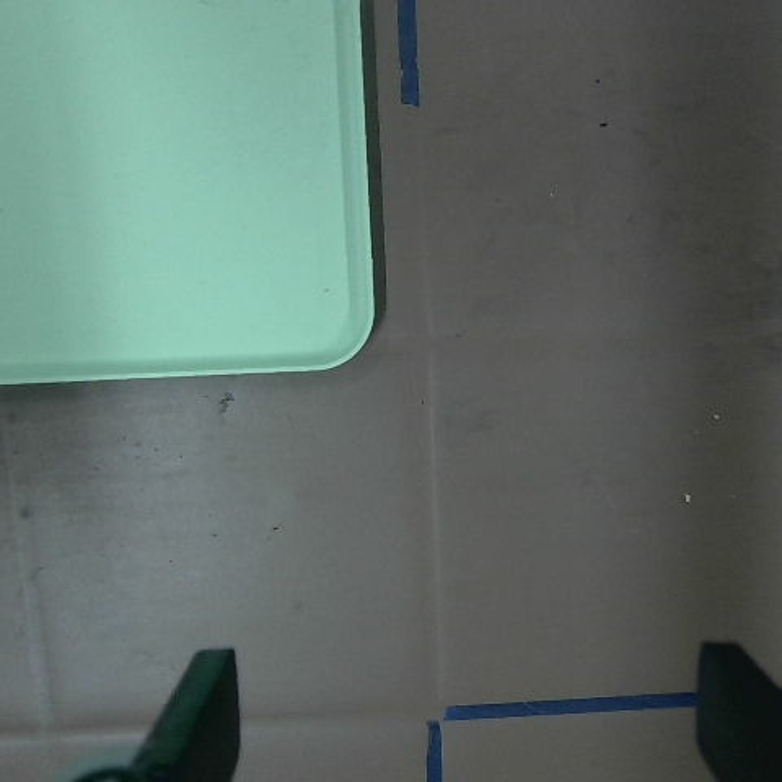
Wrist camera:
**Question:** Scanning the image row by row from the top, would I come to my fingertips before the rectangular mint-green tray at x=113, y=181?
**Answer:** No

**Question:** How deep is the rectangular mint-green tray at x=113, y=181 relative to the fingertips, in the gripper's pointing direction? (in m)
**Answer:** ~0.274 meters

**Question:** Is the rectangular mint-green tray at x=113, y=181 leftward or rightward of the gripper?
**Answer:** Left

